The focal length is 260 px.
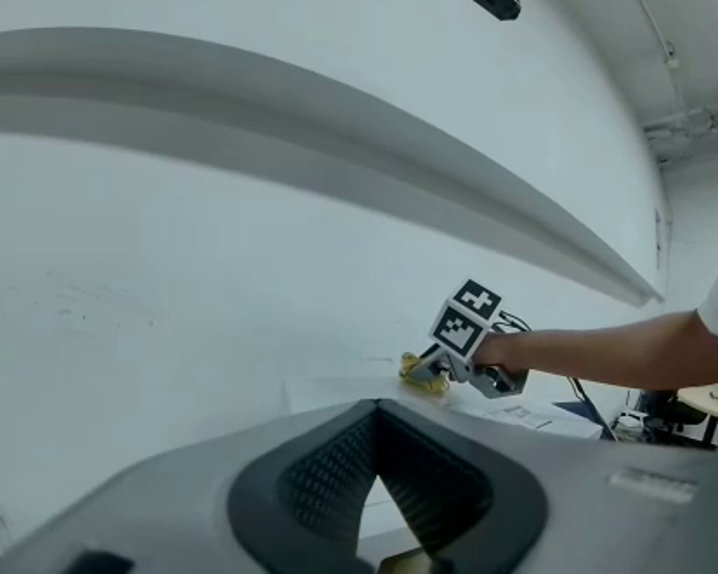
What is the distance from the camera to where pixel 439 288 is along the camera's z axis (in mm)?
683

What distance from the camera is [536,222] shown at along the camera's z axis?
0.854 m

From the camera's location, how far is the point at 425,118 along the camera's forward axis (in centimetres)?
44.9

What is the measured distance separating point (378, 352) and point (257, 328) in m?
0.285

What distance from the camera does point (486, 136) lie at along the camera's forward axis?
51.9cm

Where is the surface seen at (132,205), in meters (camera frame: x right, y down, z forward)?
(-0.437, -0.153, 0.401)

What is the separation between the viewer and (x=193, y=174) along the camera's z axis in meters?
0.444

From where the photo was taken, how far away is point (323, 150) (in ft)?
1.781

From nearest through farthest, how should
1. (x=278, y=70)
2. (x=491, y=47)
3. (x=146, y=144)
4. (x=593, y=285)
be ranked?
1. (x=278, y=70)
2. (x=146, y=144)
3. (x=491, y=47)
4. (x=593, y=285)

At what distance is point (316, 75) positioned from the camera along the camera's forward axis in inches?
14.43

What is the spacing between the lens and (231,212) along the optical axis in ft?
1.571

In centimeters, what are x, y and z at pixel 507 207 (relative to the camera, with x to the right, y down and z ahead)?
(49.8, -26.7, 78.3)

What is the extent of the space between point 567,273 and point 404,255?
2.958 ft

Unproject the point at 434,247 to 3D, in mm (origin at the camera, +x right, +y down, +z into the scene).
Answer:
(200, -106, 671)

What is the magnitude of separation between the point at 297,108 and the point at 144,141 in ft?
1.053

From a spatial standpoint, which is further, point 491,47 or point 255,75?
point 491,47

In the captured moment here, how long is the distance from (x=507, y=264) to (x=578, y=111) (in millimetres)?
784

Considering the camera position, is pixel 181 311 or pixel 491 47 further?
pixel 491 47

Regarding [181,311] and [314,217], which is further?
[314,217]

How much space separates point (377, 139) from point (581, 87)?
1.209 m

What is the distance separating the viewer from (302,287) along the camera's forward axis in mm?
541

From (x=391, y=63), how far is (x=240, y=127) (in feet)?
1.094

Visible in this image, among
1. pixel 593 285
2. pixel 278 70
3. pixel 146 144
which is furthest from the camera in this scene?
pixel 593 285
